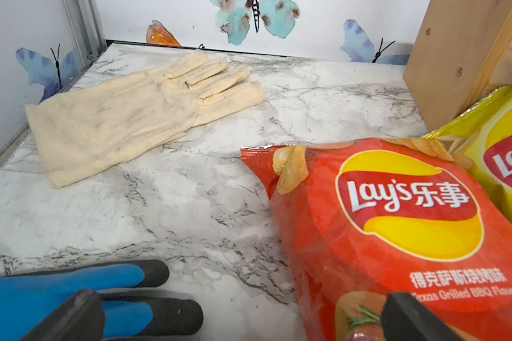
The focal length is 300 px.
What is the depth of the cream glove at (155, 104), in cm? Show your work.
Physical size ~ 23.7 cm
Edge pixels: (38, 148), (248, 70)
Size in the image = sqrt((248 - 38)**2 + (148 - 70)**2) = 224 px
Depth = focal length * physical size / size in the image = 300 * 23.7 / 224 = 31.7 cm
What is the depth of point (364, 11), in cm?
43.8
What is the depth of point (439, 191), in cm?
17.5
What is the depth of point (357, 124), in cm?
33.5
